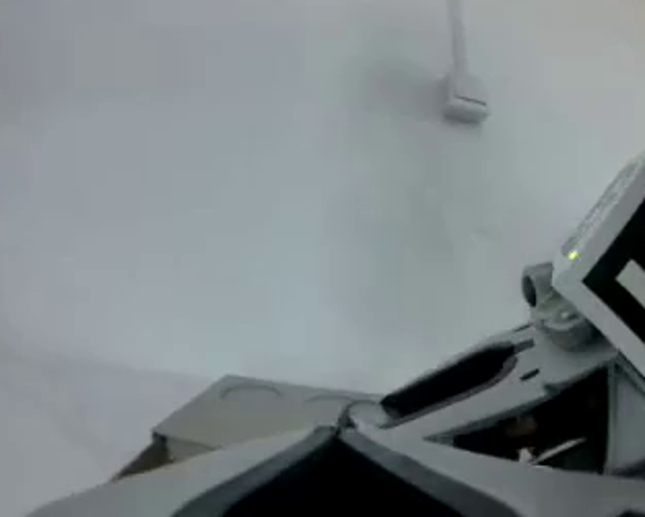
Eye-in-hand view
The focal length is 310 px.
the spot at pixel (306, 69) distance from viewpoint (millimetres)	572
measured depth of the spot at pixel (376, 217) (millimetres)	563
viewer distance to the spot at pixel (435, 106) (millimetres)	574
